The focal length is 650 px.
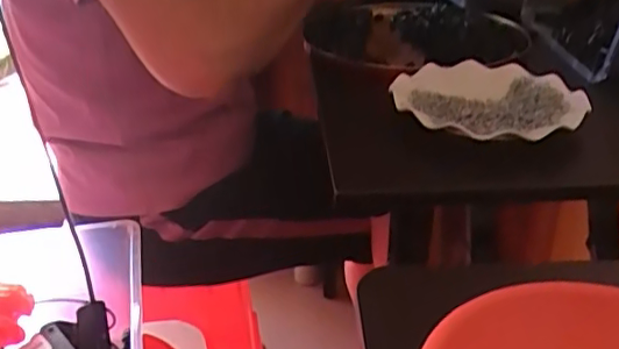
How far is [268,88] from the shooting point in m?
0.994

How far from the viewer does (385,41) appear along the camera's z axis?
0.906 m

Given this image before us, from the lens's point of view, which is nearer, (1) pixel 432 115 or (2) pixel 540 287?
(2) pixel 540 287

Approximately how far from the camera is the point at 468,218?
0.679m

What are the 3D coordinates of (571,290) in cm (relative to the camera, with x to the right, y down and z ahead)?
(15.6, 6.9, 38.7)

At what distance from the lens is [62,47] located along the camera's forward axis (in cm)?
64.6

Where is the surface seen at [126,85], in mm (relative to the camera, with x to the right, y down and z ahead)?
(-206, -100, 733)

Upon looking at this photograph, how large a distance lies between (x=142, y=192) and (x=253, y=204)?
21.98 inches

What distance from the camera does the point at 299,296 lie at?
1.670m

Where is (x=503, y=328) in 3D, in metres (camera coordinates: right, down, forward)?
(0.109, 0.087, 0.367)

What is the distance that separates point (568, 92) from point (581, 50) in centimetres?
19.2

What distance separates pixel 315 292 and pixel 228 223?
85.1cm

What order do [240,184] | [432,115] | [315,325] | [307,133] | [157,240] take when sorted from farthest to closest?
[315,325] → [240,184] → [307,133] → [157,240] → [432,115]

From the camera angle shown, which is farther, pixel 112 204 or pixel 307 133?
pixel 307 133

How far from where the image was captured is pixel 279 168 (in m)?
1.297

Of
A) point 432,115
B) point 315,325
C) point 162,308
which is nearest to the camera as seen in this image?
point 432,115

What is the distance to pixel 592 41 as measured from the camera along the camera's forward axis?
0.807m

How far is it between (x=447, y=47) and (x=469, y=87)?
4.00 inches

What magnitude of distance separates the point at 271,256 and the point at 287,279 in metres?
0.738

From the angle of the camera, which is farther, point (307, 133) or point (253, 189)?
point (253, 189)

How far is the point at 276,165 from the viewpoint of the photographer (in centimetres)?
129.1

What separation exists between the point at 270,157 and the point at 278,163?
0.035 meters

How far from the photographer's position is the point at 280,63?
36.30 inches
